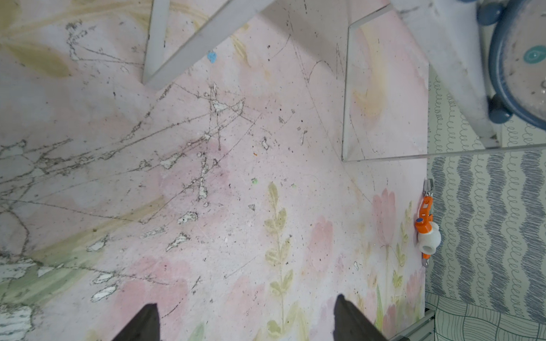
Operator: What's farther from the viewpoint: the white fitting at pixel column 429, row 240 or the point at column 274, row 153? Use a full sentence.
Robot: Given the white fitting at pixel column 429, row 240 and the point at column 274, row 153, the farther one from the lens is the white fitting at pixel column 429, row 240.
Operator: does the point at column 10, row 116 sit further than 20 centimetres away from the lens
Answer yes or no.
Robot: no
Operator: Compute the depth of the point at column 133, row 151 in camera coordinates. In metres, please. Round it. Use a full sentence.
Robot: The distance between the lens and the point at column 133, row 151 is 0.17 metres.
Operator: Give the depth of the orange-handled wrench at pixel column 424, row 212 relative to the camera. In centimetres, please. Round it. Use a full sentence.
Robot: Along the camera's viewing axis, the orange-handled wrench at pixel column 424, row 212 is 59 centimetres out.
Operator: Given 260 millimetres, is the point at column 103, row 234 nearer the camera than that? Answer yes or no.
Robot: yes
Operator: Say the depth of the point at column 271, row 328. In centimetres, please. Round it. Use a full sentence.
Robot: The depth of the point at column 271, row 328 is 25 centimetres.
